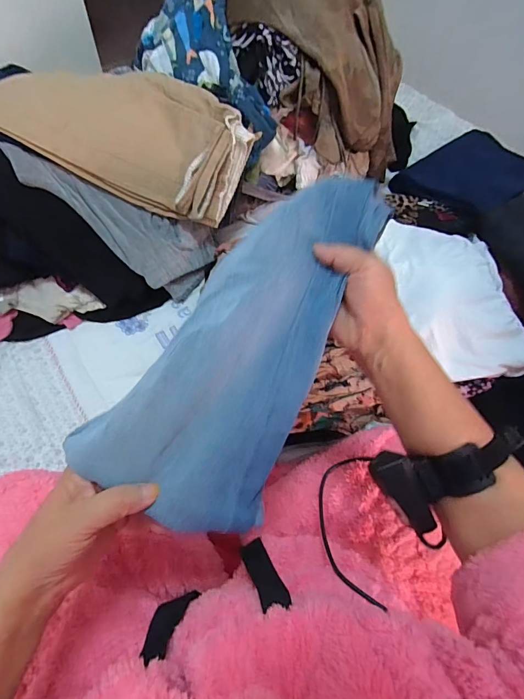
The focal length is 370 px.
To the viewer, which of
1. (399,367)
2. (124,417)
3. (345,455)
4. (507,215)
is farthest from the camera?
(507,215)

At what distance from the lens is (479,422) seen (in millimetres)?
325

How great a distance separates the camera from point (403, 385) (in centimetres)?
32.6

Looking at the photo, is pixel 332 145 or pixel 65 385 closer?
pixel 65 385

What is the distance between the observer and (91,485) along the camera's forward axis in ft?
0.881

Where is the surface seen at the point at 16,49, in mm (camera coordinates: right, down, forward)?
(-841, -1021, 1238)

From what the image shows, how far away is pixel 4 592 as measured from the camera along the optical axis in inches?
9.24

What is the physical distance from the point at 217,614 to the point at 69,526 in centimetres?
18.1

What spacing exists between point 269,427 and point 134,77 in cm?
74.5

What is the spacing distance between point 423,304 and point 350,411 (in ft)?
0.687

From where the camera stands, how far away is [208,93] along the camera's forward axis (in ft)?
2.209

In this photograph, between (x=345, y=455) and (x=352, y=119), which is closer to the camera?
(x=345, y=455)

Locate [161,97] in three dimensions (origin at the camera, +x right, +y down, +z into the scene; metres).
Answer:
(-0.192, -0.475, 0.699)

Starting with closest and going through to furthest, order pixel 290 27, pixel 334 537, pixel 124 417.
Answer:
pixel 124 417 < pixel 334 537 < pixel 290 27

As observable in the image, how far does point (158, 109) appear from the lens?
695mm

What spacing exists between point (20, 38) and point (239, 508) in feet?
5.559

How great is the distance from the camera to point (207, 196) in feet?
2.301

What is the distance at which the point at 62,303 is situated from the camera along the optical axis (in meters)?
0.709

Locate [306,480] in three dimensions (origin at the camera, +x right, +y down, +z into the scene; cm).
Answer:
(6.3, 19.0, 53.4)

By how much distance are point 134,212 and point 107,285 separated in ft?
0.490

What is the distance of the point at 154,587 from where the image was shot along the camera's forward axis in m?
0.432

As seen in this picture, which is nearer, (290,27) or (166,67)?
(290,27)

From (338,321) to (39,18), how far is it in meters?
1.593
